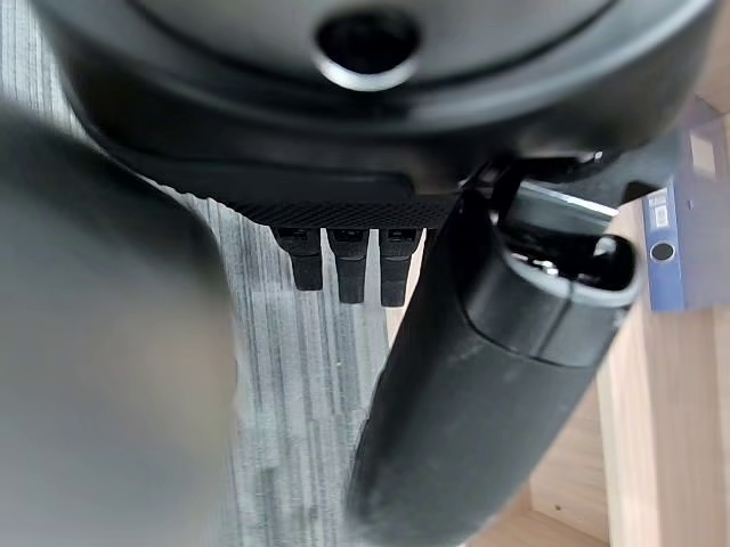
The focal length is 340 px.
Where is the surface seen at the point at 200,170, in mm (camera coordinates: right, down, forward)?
(-32, -21, 62)

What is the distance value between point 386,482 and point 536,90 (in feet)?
0.28

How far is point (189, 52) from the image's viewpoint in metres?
0.04

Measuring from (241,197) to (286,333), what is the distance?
0.61m

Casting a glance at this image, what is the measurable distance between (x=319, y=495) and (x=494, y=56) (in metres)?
0.78

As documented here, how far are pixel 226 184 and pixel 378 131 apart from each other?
3.2 centimetres

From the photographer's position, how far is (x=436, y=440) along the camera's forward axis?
7.6 centimetres

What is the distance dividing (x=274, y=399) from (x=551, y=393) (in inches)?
25.35

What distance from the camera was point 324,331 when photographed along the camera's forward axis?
0.69 meters

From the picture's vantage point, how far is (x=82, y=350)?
118mm

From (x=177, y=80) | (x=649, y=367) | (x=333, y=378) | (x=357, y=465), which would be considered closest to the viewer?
(x=177, y=80)

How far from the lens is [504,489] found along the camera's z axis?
0.258 feet

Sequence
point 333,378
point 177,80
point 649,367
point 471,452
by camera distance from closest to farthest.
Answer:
1. point 177,80
2. point 471,452
3. point 649,367
4. point 333,378

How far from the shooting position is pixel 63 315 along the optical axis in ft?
0.38

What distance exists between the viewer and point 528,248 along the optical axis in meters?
0.06

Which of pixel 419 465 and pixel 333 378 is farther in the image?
pixel 333 378

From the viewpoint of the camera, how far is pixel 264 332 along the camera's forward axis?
0.63m

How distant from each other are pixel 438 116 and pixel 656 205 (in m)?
0.50

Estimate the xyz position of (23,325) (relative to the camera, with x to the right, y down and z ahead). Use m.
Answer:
(-0.107, 0.011, 0.104)

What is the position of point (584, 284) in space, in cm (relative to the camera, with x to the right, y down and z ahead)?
(3.7, -0.1, 6.2)

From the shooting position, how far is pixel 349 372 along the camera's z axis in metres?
0.72

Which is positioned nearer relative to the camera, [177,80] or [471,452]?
[177,80]

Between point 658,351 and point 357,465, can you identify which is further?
point 658,351
